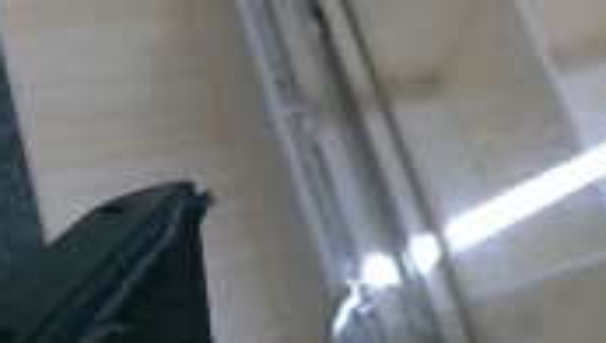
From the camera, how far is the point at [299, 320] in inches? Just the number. 5.8
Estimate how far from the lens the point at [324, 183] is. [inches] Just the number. 3.9
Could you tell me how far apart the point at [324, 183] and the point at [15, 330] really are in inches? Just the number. 1.6
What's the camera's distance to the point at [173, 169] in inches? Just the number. 7.1
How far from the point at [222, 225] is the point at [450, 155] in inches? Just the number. 2.2
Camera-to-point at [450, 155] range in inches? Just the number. 7.2
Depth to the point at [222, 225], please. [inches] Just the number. 6.9
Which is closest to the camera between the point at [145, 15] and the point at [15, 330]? point at [15, 330]
